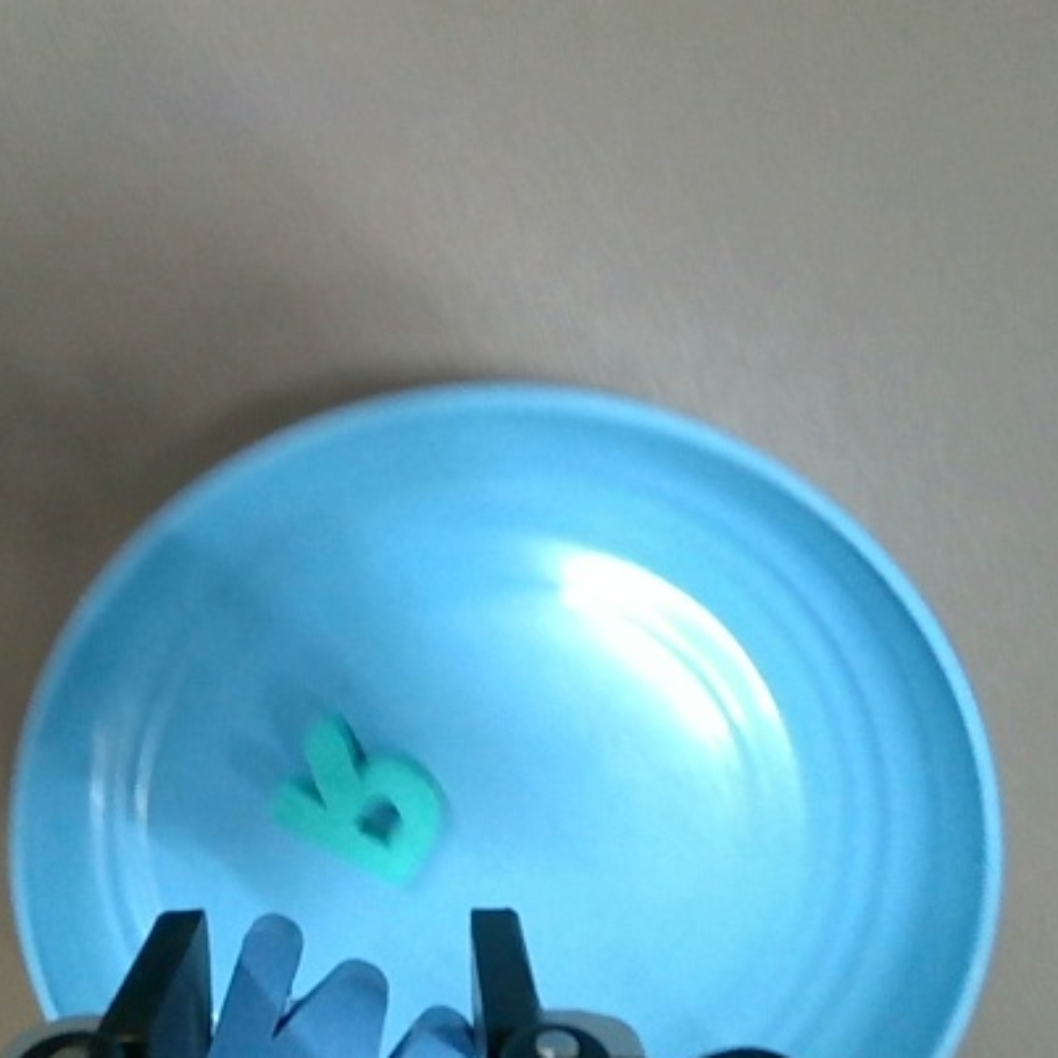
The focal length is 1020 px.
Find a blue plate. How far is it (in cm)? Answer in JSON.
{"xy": [690, 717], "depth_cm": 21.1}
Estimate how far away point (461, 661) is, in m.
0.21
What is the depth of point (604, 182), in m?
0.20
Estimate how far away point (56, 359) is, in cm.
20.9
